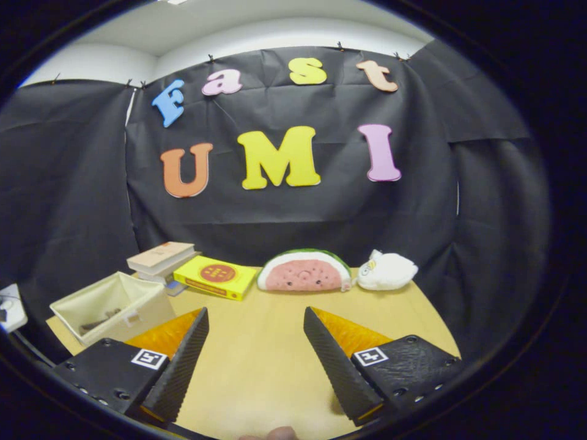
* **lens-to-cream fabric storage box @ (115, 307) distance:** 331 millimeters
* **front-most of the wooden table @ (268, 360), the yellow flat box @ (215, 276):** the wooden table
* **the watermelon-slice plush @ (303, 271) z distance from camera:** 591 millimeters
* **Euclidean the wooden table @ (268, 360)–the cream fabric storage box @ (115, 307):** 468 millimeters
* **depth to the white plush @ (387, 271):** 557 millimeters
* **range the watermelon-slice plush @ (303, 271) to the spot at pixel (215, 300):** 303 millimeters
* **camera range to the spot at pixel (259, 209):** 902 millimeters
